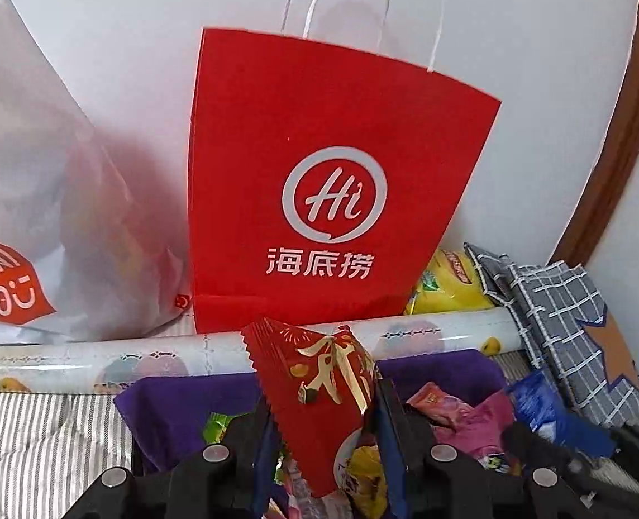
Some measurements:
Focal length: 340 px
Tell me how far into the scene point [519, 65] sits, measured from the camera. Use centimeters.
35.1 centimeters
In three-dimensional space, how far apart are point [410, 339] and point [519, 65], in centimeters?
39.3 centimeters
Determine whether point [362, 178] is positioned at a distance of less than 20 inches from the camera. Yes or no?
yes
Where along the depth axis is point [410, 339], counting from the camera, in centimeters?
31.0 centimeters
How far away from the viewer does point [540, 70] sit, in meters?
0.360 meters
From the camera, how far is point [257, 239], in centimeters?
27.2 centimeters
